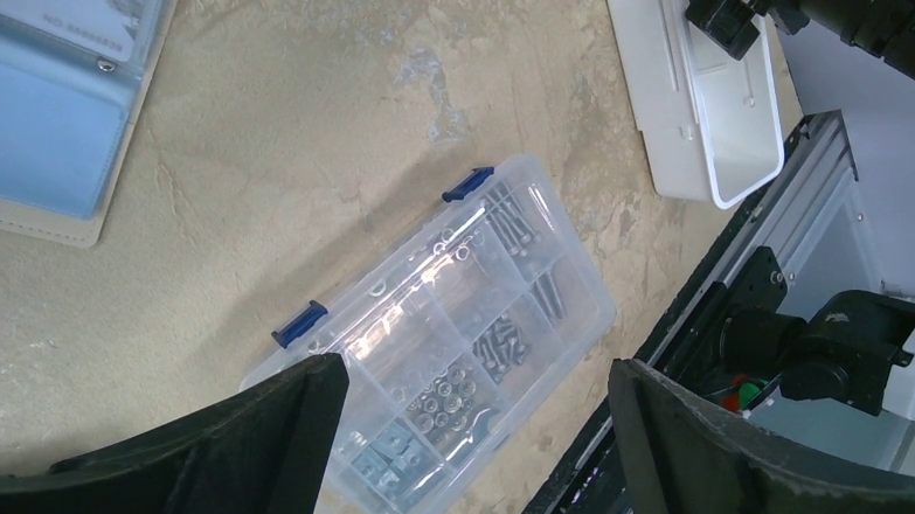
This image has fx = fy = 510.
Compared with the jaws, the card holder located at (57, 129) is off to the left.
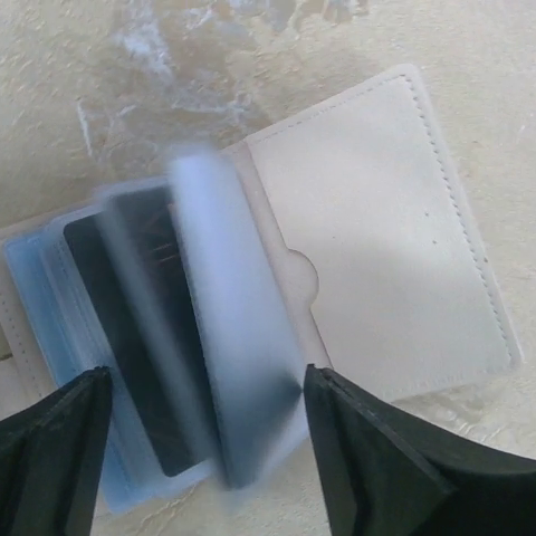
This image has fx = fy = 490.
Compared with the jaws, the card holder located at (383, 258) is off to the right.
